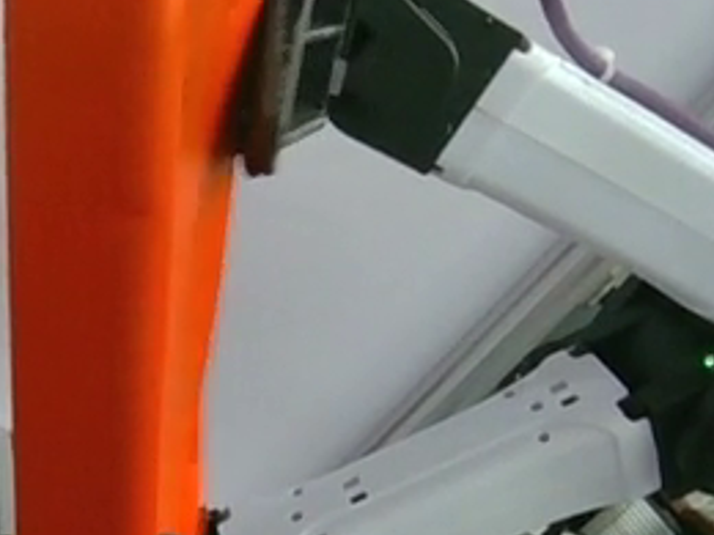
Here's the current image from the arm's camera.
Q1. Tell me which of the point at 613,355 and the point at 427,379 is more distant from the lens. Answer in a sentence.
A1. Between the point at 613,355 and the point at 427,379, the more distant from the lens is the point at 427,379.

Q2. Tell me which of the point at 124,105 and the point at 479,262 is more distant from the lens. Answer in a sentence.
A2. Between the point at 124,105 and the point at 479,262, the more distant from the lens is the point at 479,262.

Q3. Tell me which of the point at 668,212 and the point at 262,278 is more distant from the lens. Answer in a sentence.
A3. Between the point at 668,212 and the point at 262,278, the more distant from the lens is the point at 262,278.

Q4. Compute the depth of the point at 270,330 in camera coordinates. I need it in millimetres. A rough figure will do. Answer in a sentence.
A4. The point at 270,330 appears at a camera distance of 865 millimetres.

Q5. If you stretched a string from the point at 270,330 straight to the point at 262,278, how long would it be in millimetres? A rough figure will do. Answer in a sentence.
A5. The point at 262,278 lies at a distance from the point at 270,330 of about 44 millimetres.

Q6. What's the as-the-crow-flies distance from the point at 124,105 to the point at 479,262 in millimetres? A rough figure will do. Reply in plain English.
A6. Straight-line distance, the point at 124,105 to the point at 479,262: 824 millimetres.

